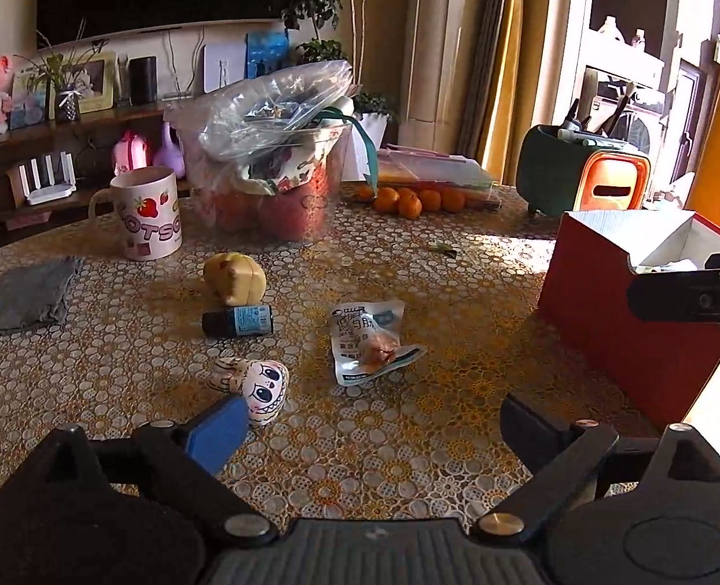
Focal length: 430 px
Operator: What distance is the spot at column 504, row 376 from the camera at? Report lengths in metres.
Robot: 0.340 metres
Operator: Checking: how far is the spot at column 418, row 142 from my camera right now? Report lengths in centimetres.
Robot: 183.9 centimetres
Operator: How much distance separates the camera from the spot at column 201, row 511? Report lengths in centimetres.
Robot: 6.3 centimetres
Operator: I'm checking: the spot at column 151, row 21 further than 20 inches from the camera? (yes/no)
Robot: Yes
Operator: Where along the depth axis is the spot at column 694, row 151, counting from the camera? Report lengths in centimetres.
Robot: 208.7 centimetres
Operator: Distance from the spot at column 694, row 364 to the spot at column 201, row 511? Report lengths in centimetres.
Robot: 33.2 centimetres
